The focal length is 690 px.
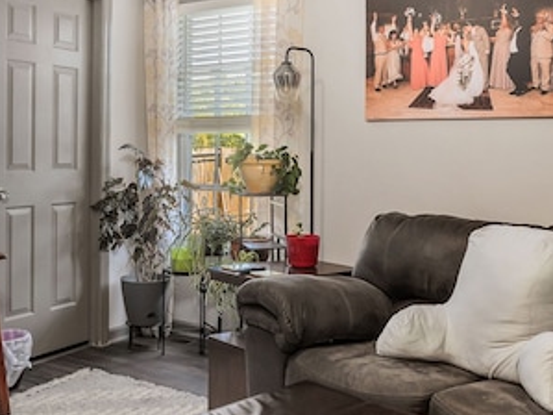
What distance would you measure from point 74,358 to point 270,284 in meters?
1.88

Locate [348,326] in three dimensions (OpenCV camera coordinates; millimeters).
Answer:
(275, 450, 2719)

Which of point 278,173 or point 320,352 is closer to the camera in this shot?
point 320,352

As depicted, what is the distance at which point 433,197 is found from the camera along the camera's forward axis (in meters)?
3.62

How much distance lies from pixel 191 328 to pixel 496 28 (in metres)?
2.59

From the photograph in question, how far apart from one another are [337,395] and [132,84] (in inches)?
111

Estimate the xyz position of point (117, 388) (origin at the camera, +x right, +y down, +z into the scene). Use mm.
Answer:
(-794, 890, 3540)

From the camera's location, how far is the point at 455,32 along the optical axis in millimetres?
3466

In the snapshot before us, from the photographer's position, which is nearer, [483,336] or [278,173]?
[483,336]

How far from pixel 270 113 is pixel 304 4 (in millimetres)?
662

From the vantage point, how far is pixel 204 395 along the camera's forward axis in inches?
137

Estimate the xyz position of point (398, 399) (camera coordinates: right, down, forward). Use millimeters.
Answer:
(386, 601, 2278)

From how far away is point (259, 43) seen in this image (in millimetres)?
4001

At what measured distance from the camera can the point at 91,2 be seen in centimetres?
420

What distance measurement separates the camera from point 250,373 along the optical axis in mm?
2787

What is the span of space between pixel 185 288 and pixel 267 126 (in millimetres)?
1222

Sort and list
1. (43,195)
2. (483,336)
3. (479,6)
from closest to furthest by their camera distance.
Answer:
(483,336)
(479,6)
(43,195)

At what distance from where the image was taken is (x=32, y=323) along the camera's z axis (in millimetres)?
4000

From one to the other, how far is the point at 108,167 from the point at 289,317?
6.92ft

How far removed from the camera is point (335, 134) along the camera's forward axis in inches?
154

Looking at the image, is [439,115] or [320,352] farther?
[439,115]

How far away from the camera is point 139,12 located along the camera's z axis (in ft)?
14.6

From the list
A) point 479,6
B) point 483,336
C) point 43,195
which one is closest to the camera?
point 483,336
